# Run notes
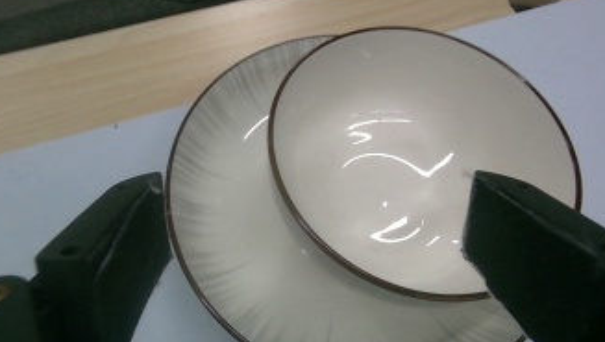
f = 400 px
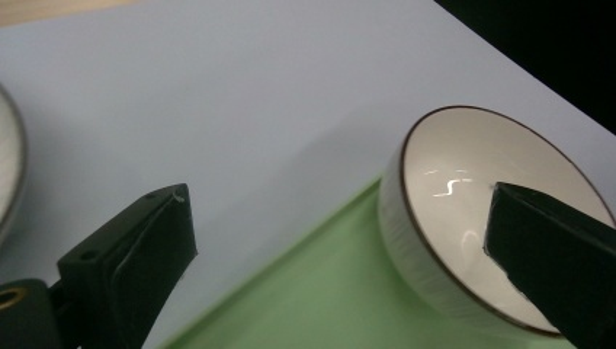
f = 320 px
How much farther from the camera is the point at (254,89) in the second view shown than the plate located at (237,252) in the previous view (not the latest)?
4 cm
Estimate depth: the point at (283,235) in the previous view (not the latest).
Approx. 19 cm
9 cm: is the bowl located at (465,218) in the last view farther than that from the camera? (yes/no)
Yes
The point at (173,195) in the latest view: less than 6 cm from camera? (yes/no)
No
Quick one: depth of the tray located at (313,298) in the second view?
Approx. 16 cm
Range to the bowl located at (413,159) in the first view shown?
Approx. 22 cm
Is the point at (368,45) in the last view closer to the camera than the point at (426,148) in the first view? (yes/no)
No
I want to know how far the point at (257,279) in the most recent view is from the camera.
Approx. 15 cm
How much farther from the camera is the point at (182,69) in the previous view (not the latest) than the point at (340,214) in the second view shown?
10 cm
